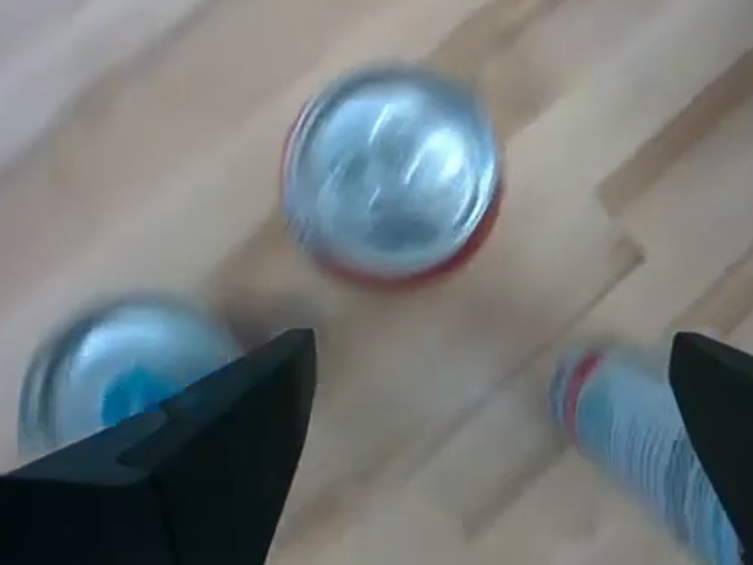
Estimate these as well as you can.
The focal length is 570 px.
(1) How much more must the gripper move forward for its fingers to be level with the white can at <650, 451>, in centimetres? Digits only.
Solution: 4
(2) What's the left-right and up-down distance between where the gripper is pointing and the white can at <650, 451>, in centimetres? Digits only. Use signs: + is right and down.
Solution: [5, 5]
